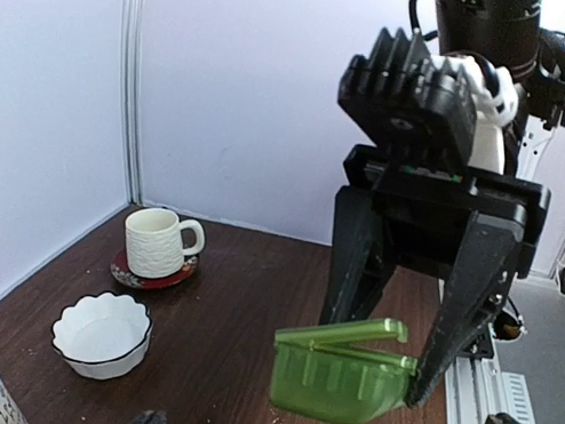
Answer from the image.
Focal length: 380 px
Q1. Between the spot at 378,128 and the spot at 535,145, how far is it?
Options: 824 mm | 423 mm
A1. 423 mm

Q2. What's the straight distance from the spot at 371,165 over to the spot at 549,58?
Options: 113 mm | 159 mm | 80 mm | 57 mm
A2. 159 mm

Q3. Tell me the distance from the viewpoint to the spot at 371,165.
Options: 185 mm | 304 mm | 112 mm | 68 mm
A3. 185 mm

